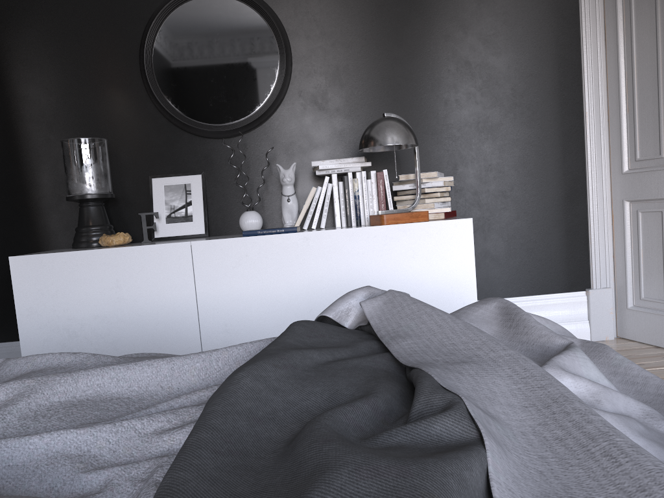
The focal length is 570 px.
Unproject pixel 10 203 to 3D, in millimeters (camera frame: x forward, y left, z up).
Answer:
(3547, 1982, 349)

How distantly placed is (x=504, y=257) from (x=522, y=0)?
1.61m

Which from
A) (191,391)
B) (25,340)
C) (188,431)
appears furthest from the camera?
(25,340)

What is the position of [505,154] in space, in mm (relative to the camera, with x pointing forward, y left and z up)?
(3650, -1101, 672)

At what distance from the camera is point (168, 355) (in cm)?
148

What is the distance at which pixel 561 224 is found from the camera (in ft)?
12.2

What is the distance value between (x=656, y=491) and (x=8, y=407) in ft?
2.93

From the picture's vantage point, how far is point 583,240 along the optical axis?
146 inches

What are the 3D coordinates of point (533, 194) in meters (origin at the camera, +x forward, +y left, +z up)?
(3.68, -1.29, 0.42)

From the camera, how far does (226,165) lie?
3.58 m

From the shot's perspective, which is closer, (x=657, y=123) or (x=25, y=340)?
(x=25, y=340)

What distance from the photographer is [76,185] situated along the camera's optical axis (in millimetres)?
3265

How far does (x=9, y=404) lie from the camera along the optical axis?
3.01 feet

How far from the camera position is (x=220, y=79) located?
3.51 meters

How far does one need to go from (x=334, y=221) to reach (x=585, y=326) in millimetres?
1786

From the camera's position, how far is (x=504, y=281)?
12.2 feet

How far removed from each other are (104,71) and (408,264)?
219 cm

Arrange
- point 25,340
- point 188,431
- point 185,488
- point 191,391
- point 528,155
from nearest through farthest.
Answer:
point 185,488 → point 188,431 → point 191,391 → point 25,340 → point 528,155

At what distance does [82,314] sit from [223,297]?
73 cm

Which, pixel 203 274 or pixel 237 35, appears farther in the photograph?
pixel 237 35

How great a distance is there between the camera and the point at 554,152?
366cm

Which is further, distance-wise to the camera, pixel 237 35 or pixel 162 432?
pixel 237 35

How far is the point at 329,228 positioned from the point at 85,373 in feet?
7.53
